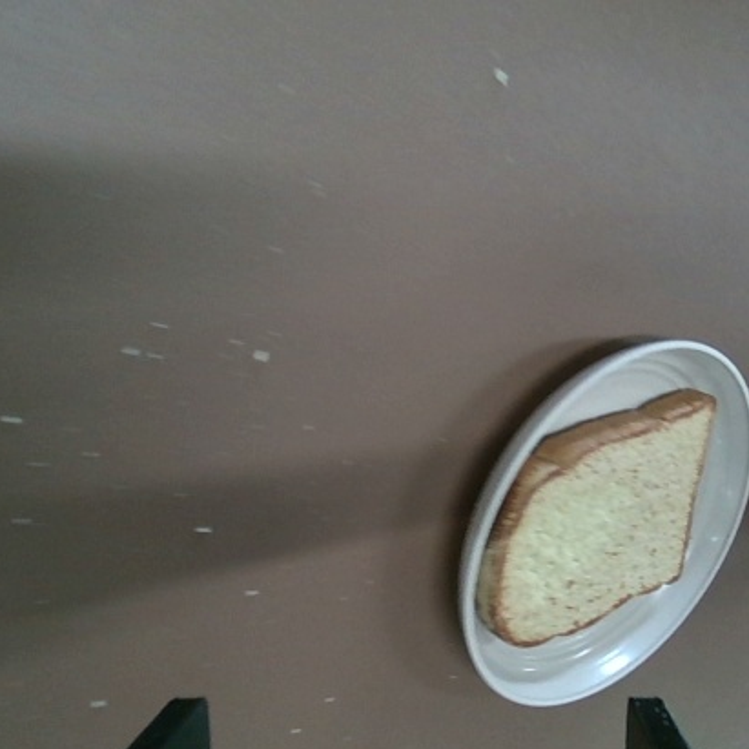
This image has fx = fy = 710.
how much do we translate the arm in the plane perpendicular to the gripper's axis to target the slice
A. 7.2 cm left, 0.3 cm up B. 7.2 cm right, 0.3 cm up
B
How far ahead of the fingertips, along the gripper's axis, is the slice?
A. 18.5 cm B. 36.7 cm C. 9.4 cm
A
